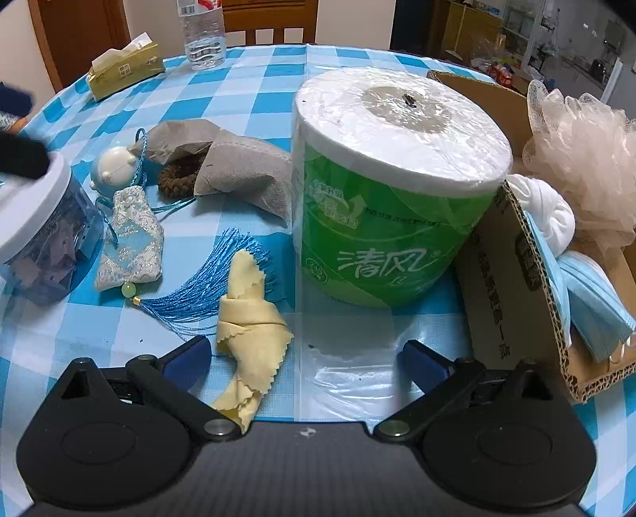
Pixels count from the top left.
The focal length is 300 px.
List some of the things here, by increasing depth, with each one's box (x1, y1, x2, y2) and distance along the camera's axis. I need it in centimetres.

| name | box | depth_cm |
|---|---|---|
| green toilet paper roll | [292, 68, 512, 307] | 8.5 |
| cardboard box | [429, 71, 636, 402] | 11.0 |
| blue face mask | [525, 212, 571, 347] | 12.0 |
| white cloth bundle | [506, 174, 575, 257] | 14.0 |
| gray fabric pouch | [194, 129, 292, 225] | 18.2 |
| gray fabric pouch | [131, 119, 221, 165] | 19.9 |
| yellow tissue pack | [86, 33, 165, 101] | 31.4 |

